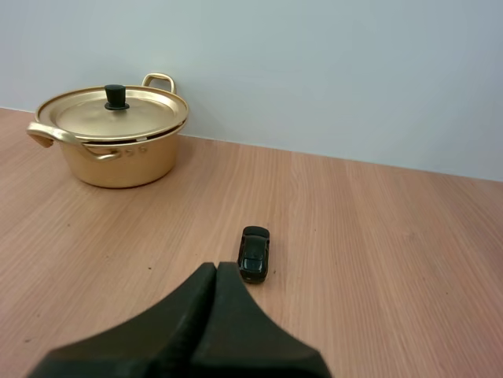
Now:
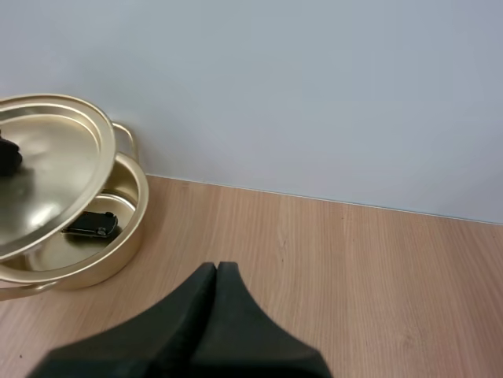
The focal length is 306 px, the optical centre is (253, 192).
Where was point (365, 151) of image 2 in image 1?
[360, 100]
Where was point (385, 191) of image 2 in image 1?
[378, 144]
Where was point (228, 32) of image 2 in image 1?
out of view
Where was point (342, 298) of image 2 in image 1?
[351, 209]
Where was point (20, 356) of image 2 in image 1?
[68, 224]
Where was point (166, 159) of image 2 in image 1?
[197, 116]
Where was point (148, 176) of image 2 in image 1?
[178, 135]
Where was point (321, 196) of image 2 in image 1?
[326, 152]
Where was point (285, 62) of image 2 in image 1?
[301, 18]
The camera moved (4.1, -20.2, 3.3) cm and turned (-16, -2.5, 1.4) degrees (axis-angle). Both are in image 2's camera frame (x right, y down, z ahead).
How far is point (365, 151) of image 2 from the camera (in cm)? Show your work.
In image 1: (360, 100)
Lens distortion: small
Without the rotation = (360, 100) rotated by (16, 2.5, -1.4) degrees = (388, -11)
Disparity in y = -11 - 151 = -162 px
Pixels from centre = -11 - 192 = -203 px
Depth = (focal length * move down - pixels from centre * move ahead) / disparity = (306 * (-20.2) - (-203) * 3.3) / (-162) = (-6181.2 - (-669.9)) / (-162) = -5511.3 / (-162) = 34.0 cm
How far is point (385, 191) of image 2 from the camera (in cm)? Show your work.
In image 1: (378, 144)
Lens distortion: small
Without the rotation = (378, 144) rotated by (16, 2.5, -1.4) degrees = (404, 44)
Disparity in y = 44 - 191 = -147 px
Pixels from centre = 44 - 192 = -148 px
Depth = (focal length * move down - pixels from centre * move ahead) / disparity = (306 * (-20.2) - (-148) * 3.3) / (-147) = (-6181.2 - (-488.4)) / (-147) = -5692.8 / (-147) = 38.7 cm
